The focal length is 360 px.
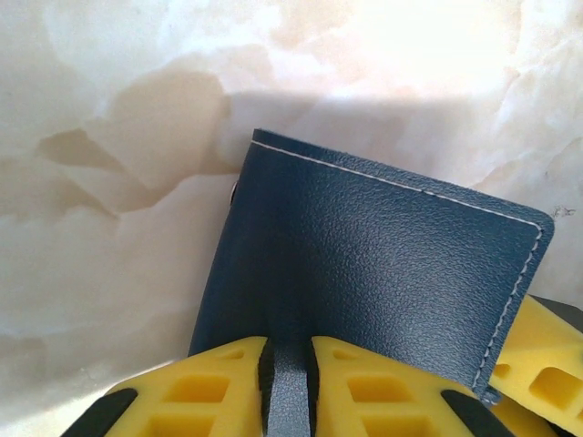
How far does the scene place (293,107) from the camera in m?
0.090

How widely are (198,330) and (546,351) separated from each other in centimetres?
9.6

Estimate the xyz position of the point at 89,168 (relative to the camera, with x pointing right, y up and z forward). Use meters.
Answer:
(-0.042, 0.011, 0.076)

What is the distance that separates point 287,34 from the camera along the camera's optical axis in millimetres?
84

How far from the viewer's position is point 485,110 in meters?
0.115

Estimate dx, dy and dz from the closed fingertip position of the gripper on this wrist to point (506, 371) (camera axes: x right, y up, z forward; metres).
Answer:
(0.064, -0.010, 0.010)

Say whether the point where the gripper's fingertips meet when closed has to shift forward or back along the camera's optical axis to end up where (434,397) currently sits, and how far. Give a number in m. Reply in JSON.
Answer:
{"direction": "back", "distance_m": 0.033}

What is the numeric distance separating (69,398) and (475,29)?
0.492 ft

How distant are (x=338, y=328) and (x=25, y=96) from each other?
3.30 inches

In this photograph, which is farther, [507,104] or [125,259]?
[507,104]

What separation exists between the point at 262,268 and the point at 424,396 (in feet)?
0.139

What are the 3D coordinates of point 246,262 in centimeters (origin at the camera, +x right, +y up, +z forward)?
(-0.9, -1.0, 8.4)

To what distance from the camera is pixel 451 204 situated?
0.269 feet

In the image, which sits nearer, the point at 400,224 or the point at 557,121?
the point at 400,224

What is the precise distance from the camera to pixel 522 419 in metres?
0.125

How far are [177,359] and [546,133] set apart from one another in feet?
0.484

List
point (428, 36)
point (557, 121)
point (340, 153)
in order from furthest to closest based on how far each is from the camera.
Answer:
point (557, 121) > point (428, 36) > point (340, 153)

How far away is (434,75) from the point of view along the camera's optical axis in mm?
103

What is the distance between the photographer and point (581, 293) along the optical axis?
176 mm

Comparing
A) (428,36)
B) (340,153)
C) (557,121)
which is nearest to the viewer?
(340,153)

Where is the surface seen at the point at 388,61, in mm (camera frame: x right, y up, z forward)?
(28, 43, 96)

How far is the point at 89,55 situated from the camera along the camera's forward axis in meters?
0.070

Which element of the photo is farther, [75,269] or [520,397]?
[520,397]

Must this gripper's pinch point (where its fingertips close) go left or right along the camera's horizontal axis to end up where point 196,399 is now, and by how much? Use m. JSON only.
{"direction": "left", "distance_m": 0.019}

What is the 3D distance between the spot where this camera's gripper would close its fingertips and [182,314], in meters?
0.030

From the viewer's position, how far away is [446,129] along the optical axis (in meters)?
0.111
